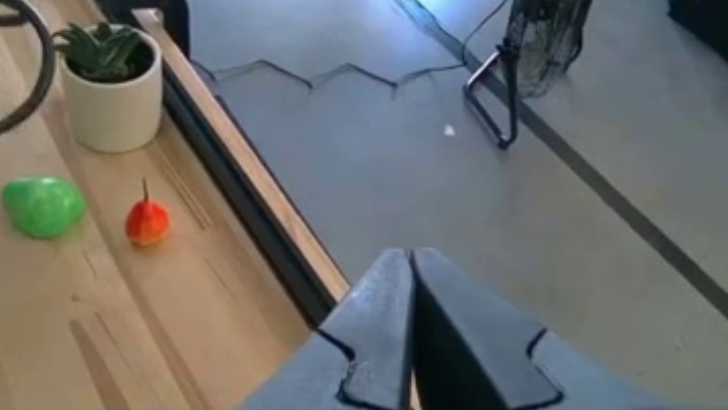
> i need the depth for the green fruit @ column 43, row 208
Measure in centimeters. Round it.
47 centimeters
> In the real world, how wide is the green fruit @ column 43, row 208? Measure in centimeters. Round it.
6 centimeters
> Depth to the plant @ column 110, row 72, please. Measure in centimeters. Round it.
50 centimeters
